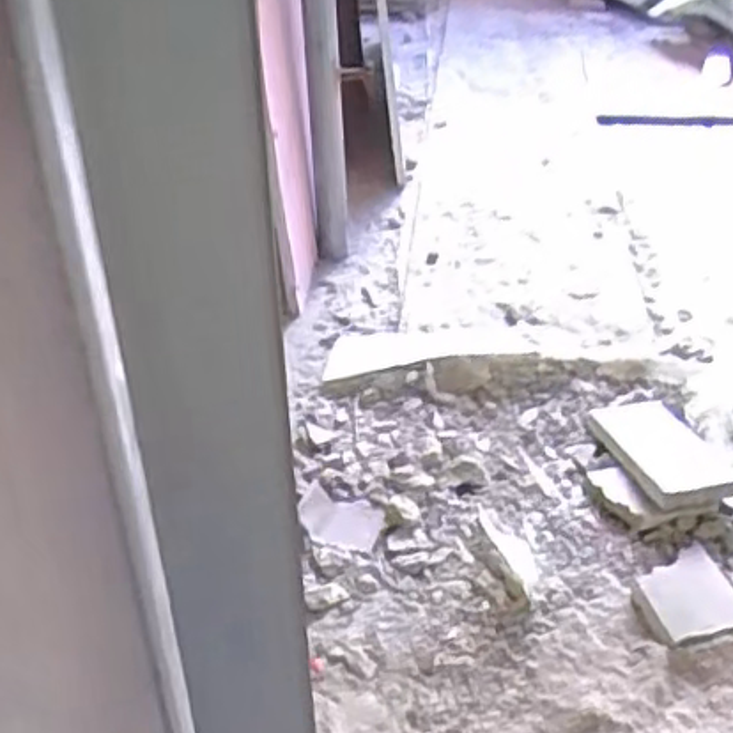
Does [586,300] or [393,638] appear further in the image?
[586,300]

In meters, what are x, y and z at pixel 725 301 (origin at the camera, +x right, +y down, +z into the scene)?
(0.433, -0.078, 1.198)

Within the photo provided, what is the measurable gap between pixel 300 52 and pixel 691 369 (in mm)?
637

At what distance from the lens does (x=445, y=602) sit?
2.676 feet

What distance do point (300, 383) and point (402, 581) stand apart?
320 millimetres

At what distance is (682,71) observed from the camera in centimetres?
190.1

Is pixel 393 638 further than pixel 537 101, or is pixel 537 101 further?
pixel 537 101

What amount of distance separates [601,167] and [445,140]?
0.887ft

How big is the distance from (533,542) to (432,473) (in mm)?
123

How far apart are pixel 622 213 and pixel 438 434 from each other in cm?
58.5

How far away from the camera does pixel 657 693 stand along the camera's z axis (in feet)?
2.434

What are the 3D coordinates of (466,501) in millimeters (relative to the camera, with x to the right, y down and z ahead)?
(91, 124, 908)

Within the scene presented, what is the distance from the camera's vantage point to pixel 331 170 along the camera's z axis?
1.357 metres

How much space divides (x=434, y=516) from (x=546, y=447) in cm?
15.1

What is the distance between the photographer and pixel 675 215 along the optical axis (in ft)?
4.601

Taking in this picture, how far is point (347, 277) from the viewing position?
1289 millimetres

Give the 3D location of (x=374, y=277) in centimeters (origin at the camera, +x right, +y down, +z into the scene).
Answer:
(1.0, -11.7, 129.6)

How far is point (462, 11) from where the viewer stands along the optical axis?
2.372 metres

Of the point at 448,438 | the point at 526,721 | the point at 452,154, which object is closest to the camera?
the point at 526,721

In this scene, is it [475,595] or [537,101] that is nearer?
[475,595]

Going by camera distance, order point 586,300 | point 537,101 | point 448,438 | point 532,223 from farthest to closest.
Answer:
1. point 537,101
2. point 532,223
3. point 586,300
4. point 448,438

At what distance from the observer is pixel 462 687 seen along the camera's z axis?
74.7 centimetres

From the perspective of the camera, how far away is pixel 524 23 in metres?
2.210
